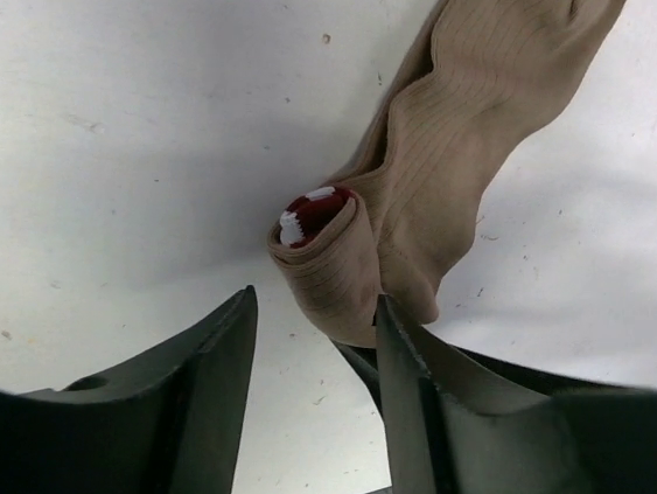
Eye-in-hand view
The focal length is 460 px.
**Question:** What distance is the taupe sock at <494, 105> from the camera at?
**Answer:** 18.3 cm

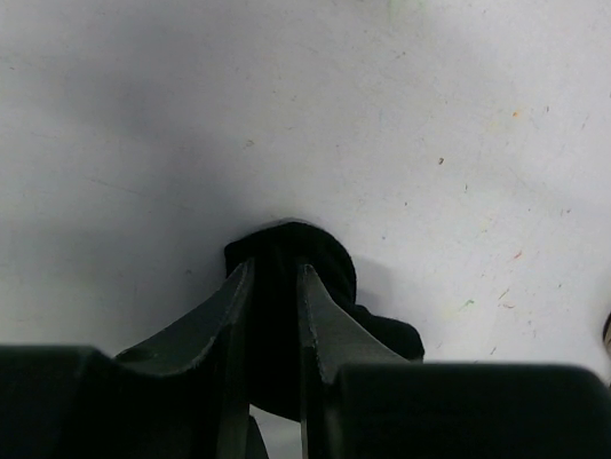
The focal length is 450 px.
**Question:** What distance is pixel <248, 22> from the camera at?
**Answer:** 12.2 cm

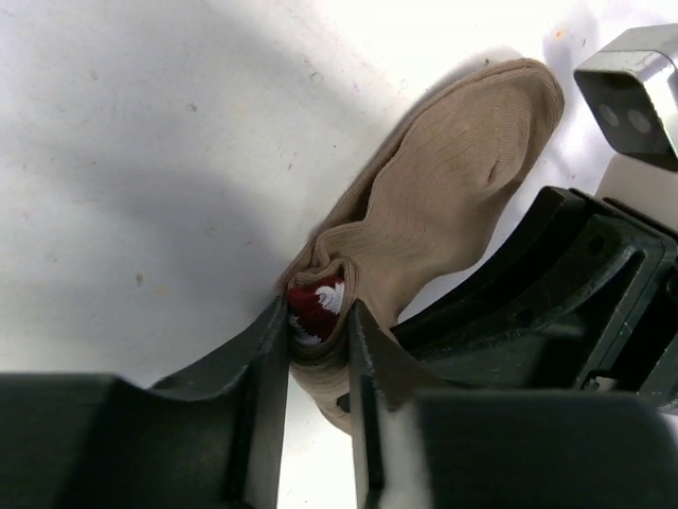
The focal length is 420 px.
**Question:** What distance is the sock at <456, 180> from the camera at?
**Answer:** 16.5 cm

